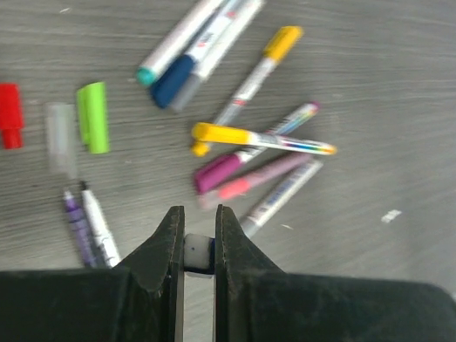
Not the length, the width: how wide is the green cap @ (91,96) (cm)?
1.6 centimeters.
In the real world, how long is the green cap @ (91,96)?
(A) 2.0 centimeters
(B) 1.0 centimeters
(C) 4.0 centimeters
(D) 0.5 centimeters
(C)
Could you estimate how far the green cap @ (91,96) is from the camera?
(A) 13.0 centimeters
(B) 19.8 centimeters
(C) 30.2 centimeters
(B)
